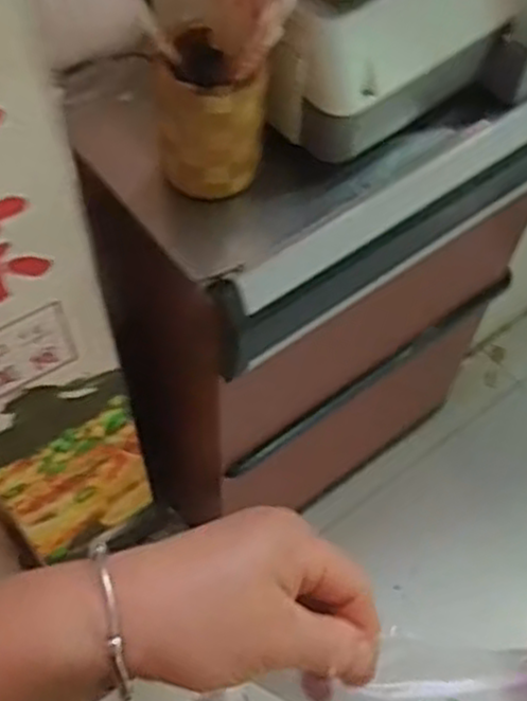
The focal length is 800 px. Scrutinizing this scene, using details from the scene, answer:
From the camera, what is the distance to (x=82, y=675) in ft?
1.00

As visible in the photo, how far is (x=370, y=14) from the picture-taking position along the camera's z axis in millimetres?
689

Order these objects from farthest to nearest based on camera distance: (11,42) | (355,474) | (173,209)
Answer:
(355,474), (173,209), (11,42)

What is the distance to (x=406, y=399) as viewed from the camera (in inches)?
55.99

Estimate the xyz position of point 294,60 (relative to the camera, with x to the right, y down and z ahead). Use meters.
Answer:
(0.026, -0.248, 0.700)

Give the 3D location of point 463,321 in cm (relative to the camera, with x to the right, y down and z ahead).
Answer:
(31.0, -4.4, 125.9)

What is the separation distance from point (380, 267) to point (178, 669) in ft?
1.90

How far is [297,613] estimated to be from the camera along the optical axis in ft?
1.07

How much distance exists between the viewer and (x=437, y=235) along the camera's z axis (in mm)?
854

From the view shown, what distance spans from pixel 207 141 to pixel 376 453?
0.86 m

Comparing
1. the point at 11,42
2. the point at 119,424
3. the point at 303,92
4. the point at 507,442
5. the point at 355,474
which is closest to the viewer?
the point at 11,42

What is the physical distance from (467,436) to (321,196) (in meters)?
0.88

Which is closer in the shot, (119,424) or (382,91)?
(382,91)

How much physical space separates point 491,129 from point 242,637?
0.65 meters

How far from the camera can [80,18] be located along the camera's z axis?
92.8 centimetres

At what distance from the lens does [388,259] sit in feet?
2.72

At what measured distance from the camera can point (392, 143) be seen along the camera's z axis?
82.6 centimetres

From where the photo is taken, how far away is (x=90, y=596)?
310mm

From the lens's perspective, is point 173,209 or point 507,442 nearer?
point 173,209

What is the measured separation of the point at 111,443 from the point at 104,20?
0.53m

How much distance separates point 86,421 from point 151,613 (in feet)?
2.32

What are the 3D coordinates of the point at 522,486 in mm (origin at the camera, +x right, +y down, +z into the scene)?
(493, 260, 1542)

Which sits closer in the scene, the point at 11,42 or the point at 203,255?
the point at 11,42
